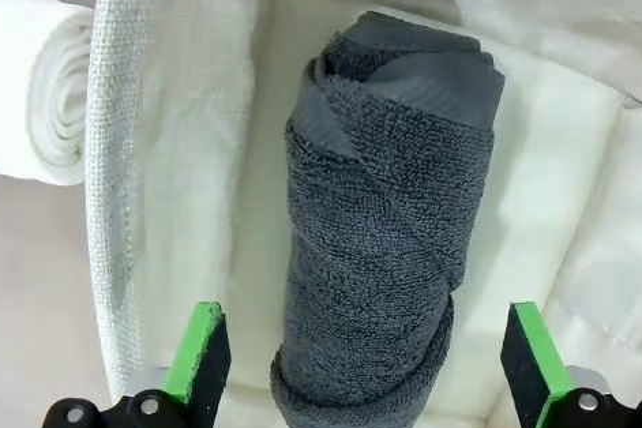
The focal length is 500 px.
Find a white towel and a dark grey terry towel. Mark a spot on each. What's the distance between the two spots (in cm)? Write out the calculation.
White towel: at (11, 49), depth: about 14.4 cm
Dark grey terry towel: at (390, 138), depth: about 15.3 cm
Gap across the image: about 14.5 cm
Depth gap = 15.3 - 14.4 = 0.9 cm
Straight-line distance = sqrt(gap across the image^2 + depth gap^2) = sqrt(14.5^2 + 0.9^2) = 14.5 cm
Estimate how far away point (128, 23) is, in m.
0.10
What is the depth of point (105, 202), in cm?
11.6
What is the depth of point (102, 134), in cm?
10.9
